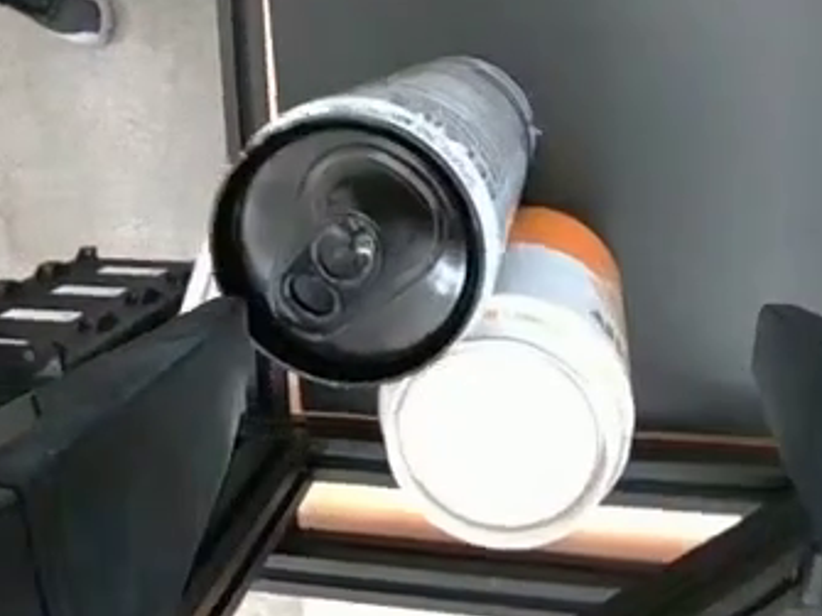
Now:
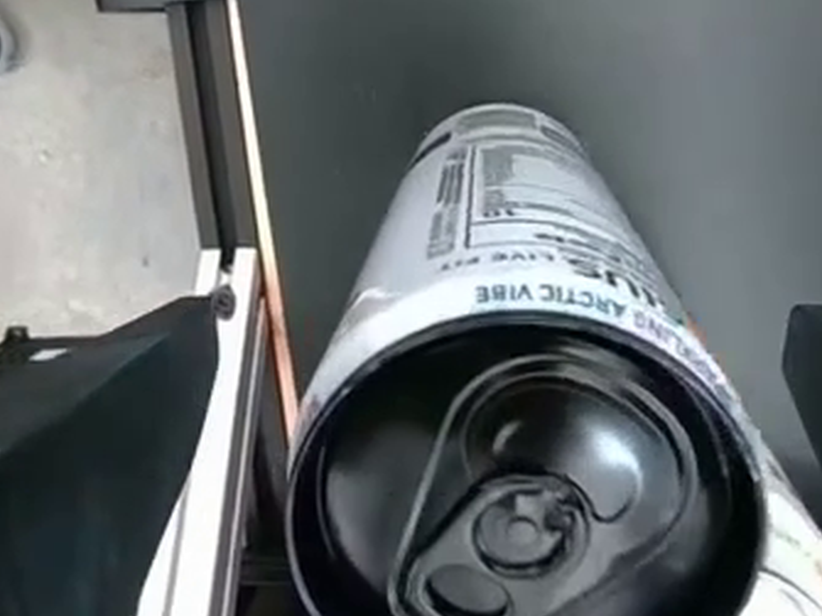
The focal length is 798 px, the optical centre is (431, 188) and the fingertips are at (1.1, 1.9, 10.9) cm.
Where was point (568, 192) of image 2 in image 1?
[446, 89]
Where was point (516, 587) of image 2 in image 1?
[344, 291]
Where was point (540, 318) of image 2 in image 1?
[366, 119]
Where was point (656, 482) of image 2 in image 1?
[425, 235]
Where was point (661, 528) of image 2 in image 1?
[427, 264]
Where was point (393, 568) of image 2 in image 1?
[273, 273]
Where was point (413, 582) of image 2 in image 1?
[282, 283]
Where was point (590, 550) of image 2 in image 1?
[390, 273]
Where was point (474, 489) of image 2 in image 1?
[323, 226]
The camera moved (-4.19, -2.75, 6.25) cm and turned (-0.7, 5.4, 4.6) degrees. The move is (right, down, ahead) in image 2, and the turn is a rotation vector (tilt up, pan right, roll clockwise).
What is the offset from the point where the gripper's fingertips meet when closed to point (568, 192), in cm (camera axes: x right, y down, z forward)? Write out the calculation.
Same point in image 1: (446, 89)
Lens distortion: small
Without the rotation = (446, 89) rotated by (0.7, -5.4, -4.6) degrees = (362, 81)
Parallax in x = 362 − 568 = -206 px
Pixels from centre = 362 − 431 = -69 px
Depth = (focal length × move right − pixels from centre × move ahead) / parallax = (798 × (-4.19) − (-69) × 6.25) / (-206) = (-3343.62 − (-431.25)) / (-206) = -2912.37 / (-206) = 14.1 cm
Right of the camera = (x − centre x) × depth / focal length = (568 − 431) × 14.1 / 798 = 2.4 cm
Down from the camera = (y − centre y) × depth / focal length = (192 − 188) × 14.1 / 798 = 0.1 cm
From the fingertips = (right, down, depth) − fingertips = (2.4, 0.1, 14.1) − (1.1, 1.9, 10.9) = (1.3, -1.8, 3.2) cm
Between the fingers? no
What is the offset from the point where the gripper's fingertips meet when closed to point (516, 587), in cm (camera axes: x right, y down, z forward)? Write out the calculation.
Same point in image 1: (344, 291)
Lens distortion: small
Without the rotation = (344, 291) rotated by (0.7, -5.4, -4.6) degrees = (275, 292)
Parallax in y = 292 − 587 = -295 px
Pixels from centre = 292 − 188 = 104 px
Depth = (focal length × move down − pixels from centre × move ahead) / parallax = (798 × (-2.75) − 104 × 6.25) / (-295) = (-2194.5 − 650) / (-295) = -2844.5 / (-295) = 9.6 cm
Right of the camera = (x − centre x) × depth / focal length = (516 − 431) × 9.6 / 798 = 1.0 cm
Down from the camera = (y − centre y) × depth / focal length = (587 − 188) × 9.6 / 798 = 4.8 cm
From the fingertips = (right, down, depth) − fingertips = (1.0, 4.8, 9.6) − (1.1, 1.9, 10.9) = (-0.1, 2.9, -1.3) cm
Between the fingers? no
